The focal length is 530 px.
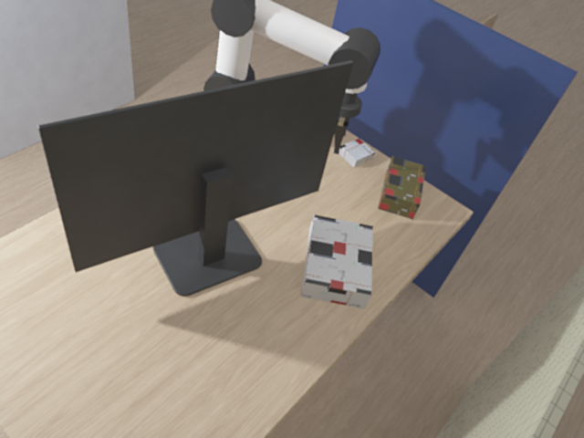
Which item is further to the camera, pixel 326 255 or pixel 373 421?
pixel 373 421

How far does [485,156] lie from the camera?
1639 millimetres

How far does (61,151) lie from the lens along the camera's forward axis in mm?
817

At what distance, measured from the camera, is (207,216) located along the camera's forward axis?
1.084 m

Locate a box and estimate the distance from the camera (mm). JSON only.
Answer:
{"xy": [402, 188], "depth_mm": 1415}

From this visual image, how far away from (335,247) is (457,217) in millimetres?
426

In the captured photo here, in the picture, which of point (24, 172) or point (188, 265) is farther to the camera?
point (24, 172)

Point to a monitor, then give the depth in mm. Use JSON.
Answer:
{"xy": [192, 172], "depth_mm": 1005}

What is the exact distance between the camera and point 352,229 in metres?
1.289

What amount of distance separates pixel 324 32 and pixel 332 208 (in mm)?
451

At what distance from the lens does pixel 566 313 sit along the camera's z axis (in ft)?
3.546

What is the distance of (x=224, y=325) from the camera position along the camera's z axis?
112.6cm

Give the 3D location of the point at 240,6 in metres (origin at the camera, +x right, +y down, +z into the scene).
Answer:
(-0.115, -0.473, 1.173)

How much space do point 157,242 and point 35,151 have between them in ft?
5.005

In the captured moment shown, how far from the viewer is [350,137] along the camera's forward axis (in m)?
1.628

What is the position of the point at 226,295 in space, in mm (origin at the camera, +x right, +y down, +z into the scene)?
(-146, 171, 1177)

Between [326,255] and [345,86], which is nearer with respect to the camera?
[345,86]

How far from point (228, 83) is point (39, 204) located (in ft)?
3.951

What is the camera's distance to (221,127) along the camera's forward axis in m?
0.962
